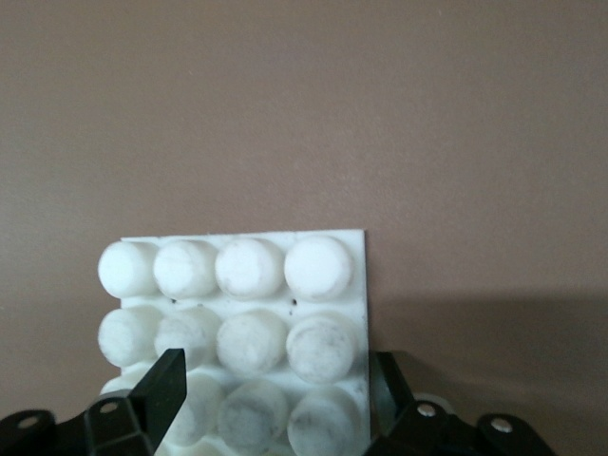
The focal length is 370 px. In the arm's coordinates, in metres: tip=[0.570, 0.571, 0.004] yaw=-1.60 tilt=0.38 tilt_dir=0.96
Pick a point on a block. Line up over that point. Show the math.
Block: at (264, 309)
Spot straight below the gripper: (282, 363)
Offset right in the picture ≈ -0.006 m
Offset up in the picture ≈ 0.024 m
Picture right, in the arm's axes = (cos(yaw), sin(yaw)) = (cos(-1.60), sin(-1.60)) = (-0.029, -1.000)
Picture up, in the arm's axes = (-sin(yaw), cos(yaw)) = (1.000, -0.029)
Move = offset right × picture right + offset up × picture up = -0.006 × (-0.029, -1.000) + 0.024 × (1.000, -0.029) = (0.024, 0.005) m
Goal = tip + move = (0.570, 0.571) + (0.024, 0.005) = (0.594, 0.576) m
Length of the move = √(0.024² + 0.005²) = 0.025 m
Already lined up (within 0.02 m)? 0.025 ≥ 0.02, so no
